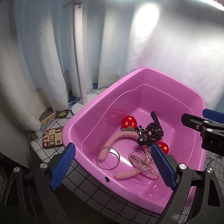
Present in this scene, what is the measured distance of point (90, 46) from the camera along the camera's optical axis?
377mm

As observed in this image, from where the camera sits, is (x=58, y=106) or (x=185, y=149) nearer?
(x=185, y=149)

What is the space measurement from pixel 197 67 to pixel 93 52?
407 mm

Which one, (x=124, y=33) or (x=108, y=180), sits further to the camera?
(x=124, y=33)

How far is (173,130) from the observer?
37.8 centimetres

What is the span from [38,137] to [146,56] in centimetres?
48.3

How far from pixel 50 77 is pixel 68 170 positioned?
297 millimetres

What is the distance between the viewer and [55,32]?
26.5 cm

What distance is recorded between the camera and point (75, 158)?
13.3 cm

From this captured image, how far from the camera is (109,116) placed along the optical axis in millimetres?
276

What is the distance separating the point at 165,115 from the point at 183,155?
0.203 m

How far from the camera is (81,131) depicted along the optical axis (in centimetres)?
19.7

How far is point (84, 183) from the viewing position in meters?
0.249

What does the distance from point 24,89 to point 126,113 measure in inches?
15.07

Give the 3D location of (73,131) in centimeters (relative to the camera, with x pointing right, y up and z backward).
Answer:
(-6.5, -3.3, -17.0)

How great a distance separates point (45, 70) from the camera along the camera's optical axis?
26.7 centimetres

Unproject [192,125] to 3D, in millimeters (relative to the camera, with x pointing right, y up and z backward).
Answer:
(109, -17, -114)

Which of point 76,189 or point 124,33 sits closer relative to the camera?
point 76,189

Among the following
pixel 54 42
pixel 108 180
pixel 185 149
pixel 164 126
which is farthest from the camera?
pixel 164 126

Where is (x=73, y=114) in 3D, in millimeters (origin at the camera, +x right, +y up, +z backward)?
(-149, -8, -401)

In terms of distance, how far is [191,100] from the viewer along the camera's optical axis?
0.285 meters

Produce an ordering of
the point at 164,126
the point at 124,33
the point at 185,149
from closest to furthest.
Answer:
the point at 185,149, the point at 124,33, the point at 164,126

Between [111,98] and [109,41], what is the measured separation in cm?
23.4
